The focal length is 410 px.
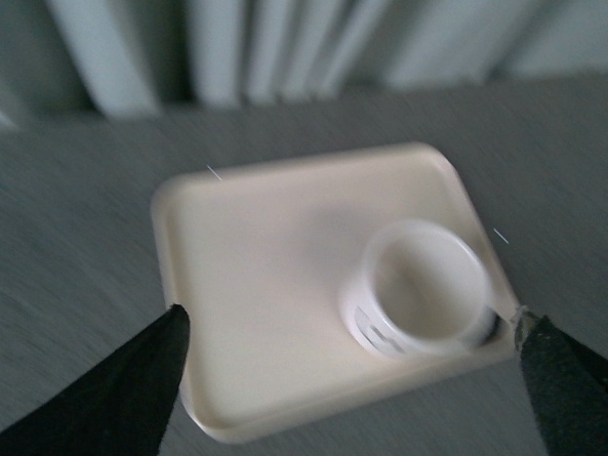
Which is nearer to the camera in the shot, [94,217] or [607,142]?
[94,217]

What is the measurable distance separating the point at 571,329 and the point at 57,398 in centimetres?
43.8

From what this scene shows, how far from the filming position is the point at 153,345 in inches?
3.27

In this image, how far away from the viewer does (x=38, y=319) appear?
0.318 m

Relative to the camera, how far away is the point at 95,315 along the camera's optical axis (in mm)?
326

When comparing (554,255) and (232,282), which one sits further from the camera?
(554,255)

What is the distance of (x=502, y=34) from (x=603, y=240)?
254 millimetres

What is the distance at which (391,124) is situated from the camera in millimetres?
472

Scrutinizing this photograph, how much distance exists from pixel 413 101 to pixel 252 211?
251mm

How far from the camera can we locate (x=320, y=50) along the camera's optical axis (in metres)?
0.392

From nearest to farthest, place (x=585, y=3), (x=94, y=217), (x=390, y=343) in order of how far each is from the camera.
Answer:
(x=390, y=343)
(x=94, y=217)
(x=585, y=3)

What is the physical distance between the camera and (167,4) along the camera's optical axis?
13.99 inches

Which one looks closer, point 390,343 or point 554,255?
point 390,343

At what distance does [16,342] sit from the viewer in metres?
0.308

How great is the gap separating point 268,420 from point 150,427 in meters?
0.248

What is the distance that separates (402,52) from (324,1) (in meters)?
0.155

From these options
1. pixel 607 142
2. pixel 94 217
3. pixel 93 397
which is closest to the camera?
pixel 93 397

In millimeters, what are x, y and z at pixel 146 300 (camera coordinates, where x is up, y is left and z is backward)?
(-60, 130, -337)

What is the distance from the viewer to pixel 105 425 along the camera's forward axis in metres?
0.067

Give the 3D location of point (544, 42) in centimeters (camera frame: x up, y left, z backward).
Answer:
(23.0, -29.8, -50.0)

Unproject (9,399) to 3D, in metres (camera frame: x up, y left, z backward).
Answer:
(-0.122, 0.209, -0.290)

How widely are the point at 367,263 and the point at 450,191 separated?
0.634 feet

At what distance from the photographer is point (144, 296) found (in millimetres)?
338
